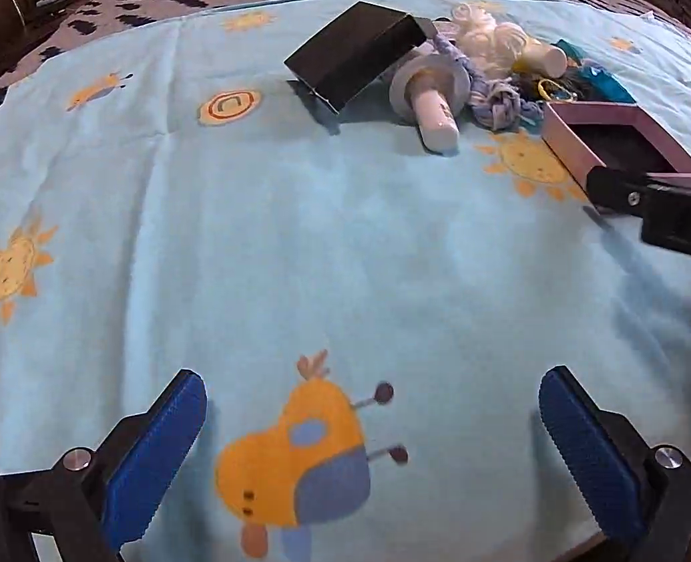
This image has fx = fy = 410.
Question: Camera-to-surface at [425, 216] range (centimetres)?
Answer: about 17.3 centimetres

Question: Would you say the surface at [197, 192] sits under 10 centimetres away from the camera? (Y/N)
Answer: N

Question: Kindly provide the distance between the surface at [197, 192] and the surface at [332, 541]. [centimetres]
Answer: about 16.1 centimetres

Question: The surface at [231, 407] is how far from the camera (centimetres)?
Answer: about 12.4 centimetres

